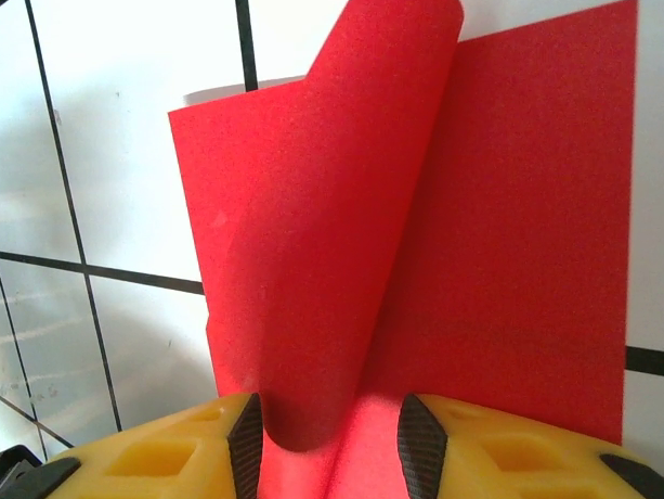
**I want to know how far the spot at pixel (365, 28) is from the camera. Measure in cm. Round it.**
7 centimetres.

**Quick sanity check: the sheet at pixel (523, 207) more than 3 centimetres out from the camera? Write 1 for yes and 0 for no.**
1

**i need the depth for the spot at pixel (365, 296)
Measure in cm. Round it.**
8 centimetres.

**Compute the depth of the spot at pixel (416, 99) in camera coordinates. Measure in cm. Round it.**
7 centimetres.

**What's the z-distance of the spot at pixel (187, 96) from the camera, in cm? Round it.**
11 centimetres.

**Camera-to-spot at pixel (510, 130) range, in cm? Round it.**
7 centimetres.

